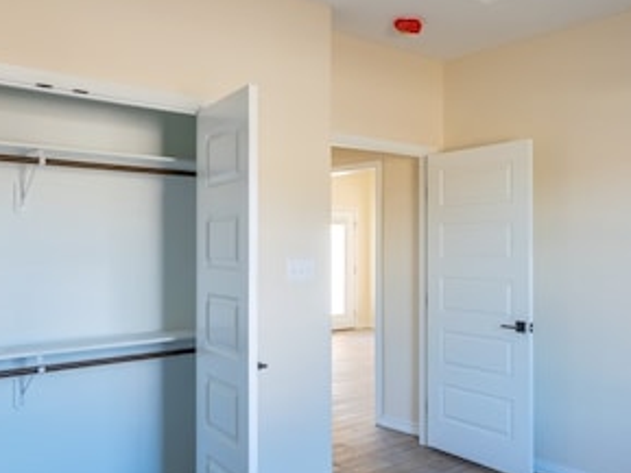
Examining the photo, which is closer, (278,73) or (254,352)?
(254,352)

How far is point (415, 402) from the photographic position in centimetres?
470

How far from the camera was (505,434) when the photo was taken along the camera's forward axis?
12.4ft

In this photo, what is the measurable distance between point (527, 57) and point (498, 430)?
2412mm

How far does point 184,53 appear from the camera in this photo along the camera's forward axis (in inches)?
130

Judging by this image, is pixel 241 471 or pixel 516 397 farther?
pixel 516 397

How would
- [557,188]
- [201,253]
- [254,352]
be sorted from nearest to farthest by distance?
1. [254,352]
2. [201,253]
3. [557,188]

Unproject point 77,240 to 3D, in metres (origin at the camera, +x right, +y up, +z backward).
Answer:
(-1.11, -0.03, -3.46)

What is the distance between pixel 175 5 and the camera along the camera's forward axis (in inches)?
129

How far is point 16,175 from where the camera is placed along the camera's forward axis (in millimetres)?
3322

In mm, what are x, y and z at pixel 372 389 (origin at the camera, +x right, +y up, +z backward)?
(598, -1533, -6321)

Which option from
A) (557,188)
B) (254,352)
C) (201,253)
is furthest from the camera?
(557,188)

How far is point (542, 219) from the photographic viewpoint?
381 centimetres

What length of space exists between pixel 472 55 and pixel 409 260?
1.57 meters

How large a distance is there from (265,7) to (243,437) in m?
2.16

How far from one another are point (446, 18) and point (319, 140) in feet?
3.48

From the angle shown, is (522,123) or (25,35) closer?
(25,35)

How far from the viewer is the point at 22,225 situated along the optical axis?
3345 millimetres

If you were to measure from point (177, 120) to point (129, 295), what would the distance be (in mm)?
958

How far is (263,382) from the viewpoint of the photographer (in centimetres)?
338

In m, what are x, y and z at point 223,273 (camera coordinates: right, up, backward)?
(-0.36, -0.16, -2.88)

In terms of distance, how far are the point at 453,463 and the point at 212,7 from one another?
120 inches

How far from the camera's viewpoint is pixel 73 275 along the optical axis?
346 centimetres
